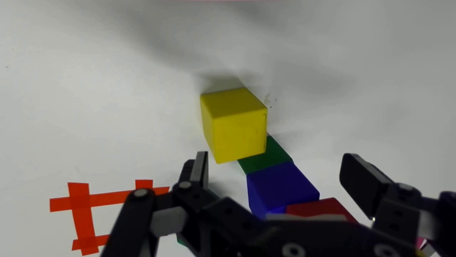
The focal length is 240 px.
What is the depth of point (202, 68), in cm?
22.6
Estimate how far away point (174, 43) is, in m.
0.208
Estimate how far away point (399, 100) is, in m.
0.330
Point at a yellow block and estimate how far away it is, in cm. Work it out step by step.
Pixel: (239, 134)
Endpoints: (230, 90), (241, 158)
Size in pixels = sqrt((241 - 230)^2 + (158 - 90)^2) = 69 px
Real size ≈ 6.7 cm
Depth = focal length * real size / size in pixels = 240 * 6.7 / 69 = 23.3 cm
